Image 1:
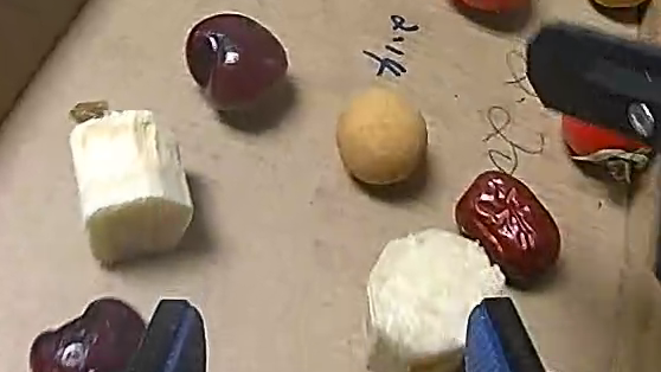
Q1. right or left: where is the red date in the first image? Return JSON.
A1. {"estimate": "right"}

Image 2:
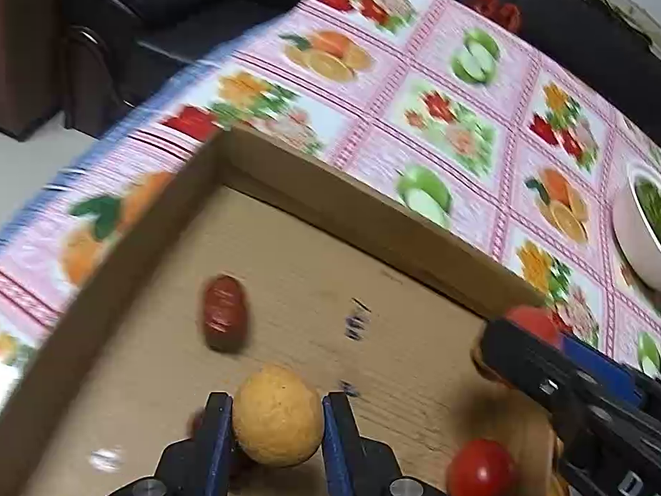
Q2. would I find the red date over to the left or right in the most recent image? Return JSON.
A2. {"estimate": "left"}

